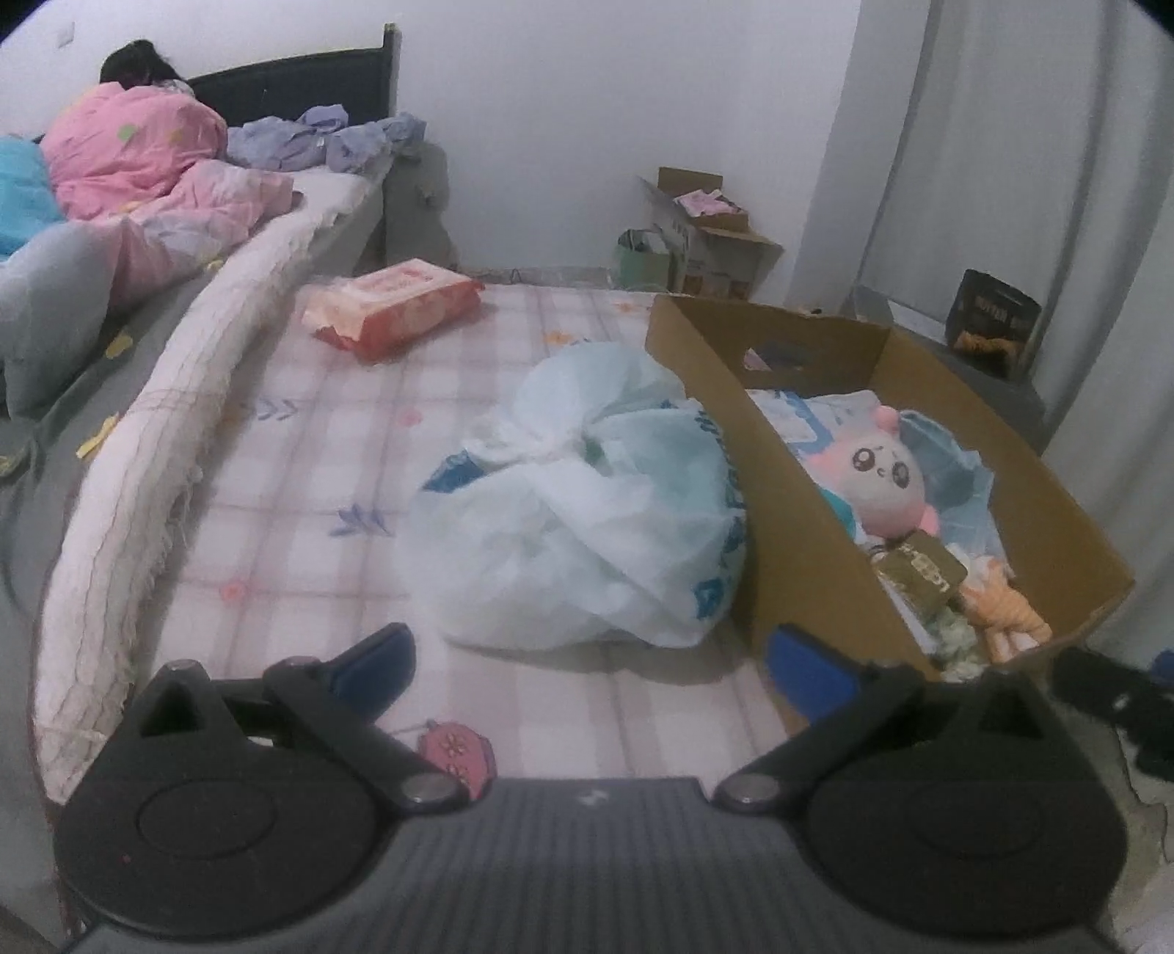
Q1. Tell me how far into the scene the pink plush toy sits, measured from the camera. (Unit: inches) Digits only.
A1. 14.7

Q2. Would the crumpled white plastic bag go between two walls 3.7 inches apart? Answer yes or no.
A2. No.

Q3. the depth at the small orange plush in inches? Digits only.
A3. 12.4

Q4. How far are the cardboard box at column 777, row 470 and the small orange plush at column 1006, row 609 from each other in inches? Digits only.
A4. 9.0

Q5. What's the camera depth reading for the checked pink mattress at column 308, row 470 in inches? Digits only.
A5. 15.2

